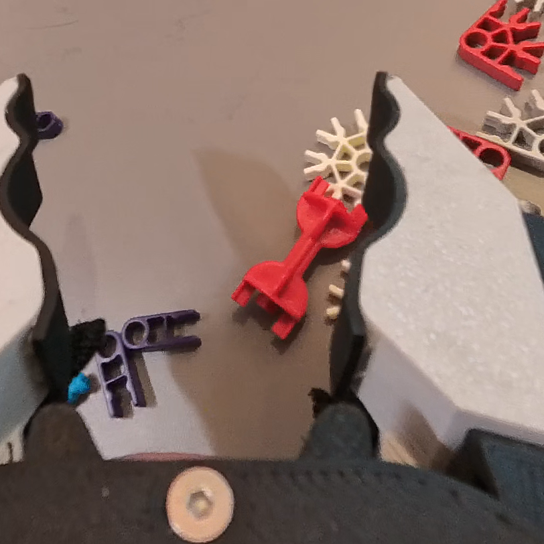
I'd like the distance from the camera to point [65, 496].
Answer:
The camera is 2.2 inches from point [65, 496].
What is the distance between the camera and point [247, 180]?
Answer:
About 7.0 inches.
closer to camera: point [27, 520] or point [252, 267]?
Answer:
Point [27, 520] is the nearer one.
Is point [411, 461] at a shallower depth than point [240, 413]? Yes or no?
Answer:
yes
